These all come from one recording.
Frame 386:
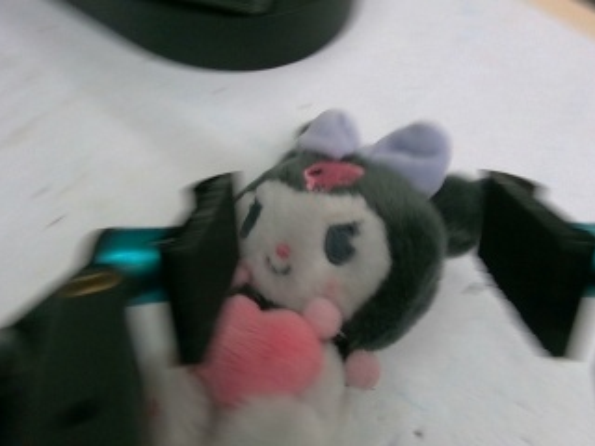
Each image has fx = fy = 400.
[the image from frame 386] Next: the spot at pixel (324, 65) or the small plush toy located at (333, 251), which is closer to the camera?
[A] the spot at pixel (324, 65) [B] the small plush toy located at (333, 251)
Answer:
[B]
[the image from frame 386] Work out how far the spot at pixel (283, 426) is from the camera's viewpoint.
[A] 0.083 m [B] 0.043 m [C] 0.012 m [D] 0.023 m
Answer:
[A]
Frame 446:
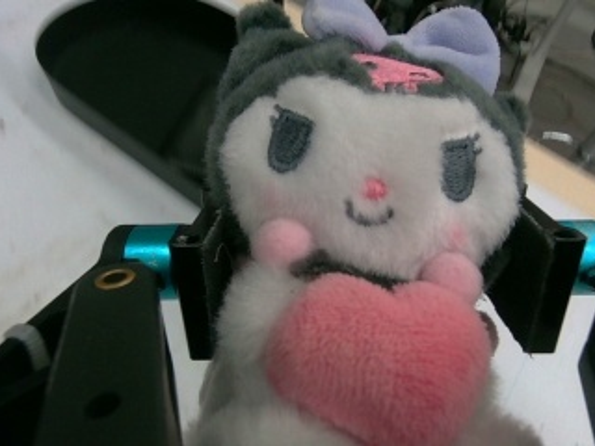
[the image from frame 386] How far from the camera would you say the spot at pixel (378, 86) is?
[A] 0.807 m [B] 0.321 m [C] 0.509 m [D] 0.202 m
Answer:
[D]
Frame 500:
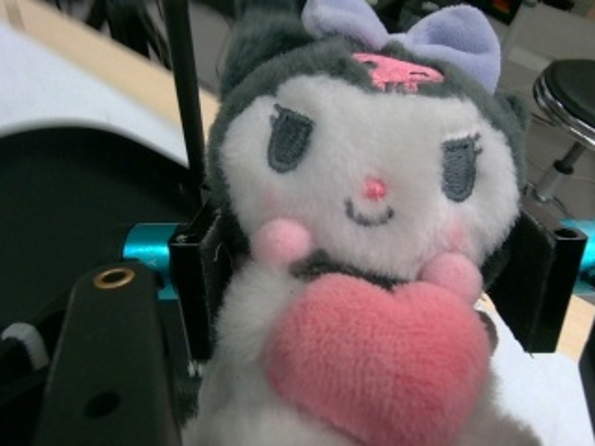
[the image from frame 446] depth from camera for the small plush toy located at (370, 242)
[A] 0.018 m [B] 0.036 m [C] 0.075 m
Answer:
[C]
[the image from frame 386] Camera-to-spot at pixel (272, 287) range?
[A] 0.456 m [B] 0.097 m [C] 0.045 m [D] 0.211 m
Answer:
[B]
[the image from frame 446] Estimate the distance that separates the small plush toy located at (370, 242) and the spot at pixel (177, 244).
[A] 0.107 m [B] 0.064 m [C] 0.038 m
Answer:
[C]
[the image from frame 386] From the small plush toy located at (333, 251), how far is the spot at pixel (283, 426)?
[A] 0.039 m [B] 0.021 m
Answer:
[A]
